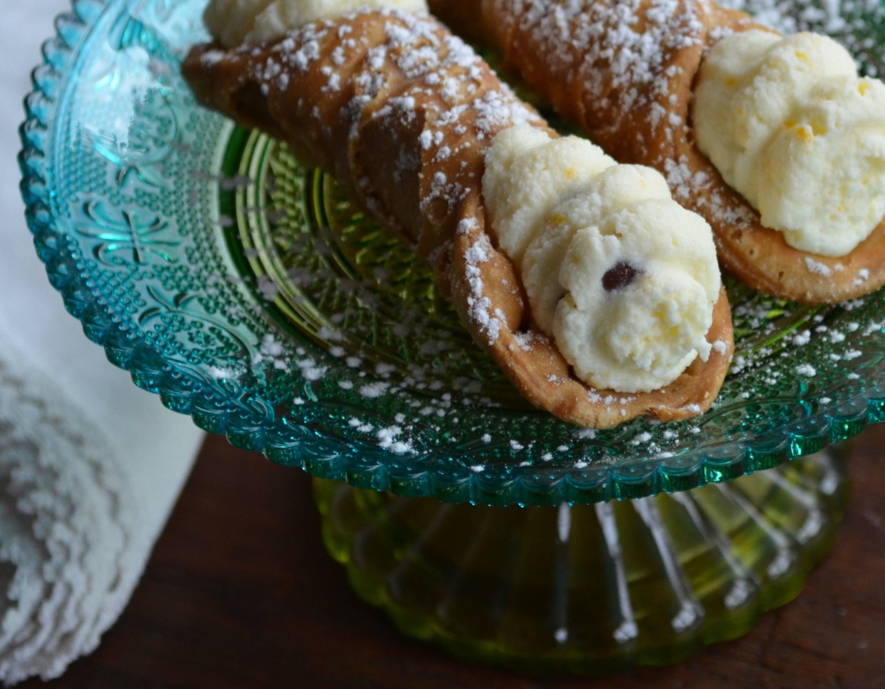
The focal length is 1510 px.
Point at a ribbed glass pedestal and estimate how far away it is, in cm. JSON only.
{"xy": [589, 568], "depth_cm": 34.8}
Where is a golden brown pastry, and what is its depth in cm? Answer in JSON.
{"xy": [430, 180], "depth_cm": 28.5}
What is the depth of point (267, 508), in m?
0.371
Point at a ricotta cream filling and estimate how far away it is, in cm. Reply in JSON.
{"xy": [602, 258], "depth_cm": 26.1}
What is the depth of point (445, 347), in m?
0.290
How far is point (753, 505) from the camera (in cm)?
35.9
